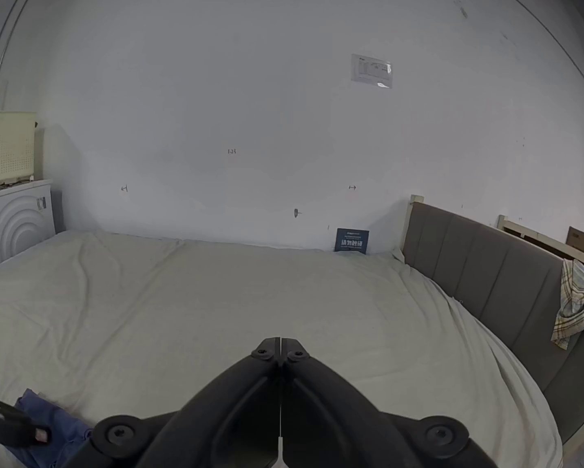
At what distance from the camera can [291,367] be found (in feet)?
0.268

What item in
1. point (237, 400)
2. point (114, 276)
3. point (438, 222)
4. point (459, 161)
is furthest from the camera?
point (459, 161)

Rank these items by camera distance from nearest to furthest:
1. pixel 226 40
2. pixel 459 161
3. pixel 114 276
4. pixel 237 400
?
pixel 237 400 < pixel 114 276 < pixel 226 40 < pixel 459 161

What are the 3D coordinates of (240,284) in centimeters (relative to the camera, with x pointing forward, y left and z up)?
(73.7, 17.1, -16.7)

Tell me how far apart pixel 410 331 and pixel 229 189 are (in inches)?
38.67

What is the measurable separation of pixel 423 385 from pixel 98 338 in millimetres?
733

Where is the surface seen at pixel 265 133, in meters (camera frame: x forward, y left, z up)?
(1.050, 0.125, 0.487)

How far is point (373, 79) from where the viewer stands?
3.241ft

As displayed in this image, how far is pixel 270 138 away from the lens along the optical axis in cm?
105.9

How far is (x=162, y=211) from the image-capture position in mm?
1122

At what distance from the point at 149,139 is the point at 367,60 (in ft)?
4.014

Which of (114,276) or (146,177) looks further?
(146,177)

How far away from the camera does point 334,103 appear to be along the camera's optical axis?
102.2 cm

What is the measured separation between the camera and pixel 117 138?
0.996m

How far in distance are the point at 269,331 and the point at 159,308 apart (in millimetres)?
309

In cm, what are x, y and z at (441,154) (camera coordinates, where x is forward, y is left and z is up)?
(110.0, -85.3, 45.4)

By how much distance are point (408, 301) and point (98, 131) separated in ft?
5.809

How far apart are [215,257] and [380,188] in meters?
0.881

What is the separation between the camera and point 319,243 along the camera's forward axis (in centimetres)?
120.8

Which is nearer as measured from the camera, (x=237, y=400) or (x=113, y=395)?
(x=237, y=400)

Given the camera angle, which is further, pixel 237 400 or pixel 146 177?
pixel 146 177

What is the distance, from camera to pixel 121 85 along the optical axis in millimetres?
907

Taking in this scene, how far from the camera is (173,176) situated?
1079 mm
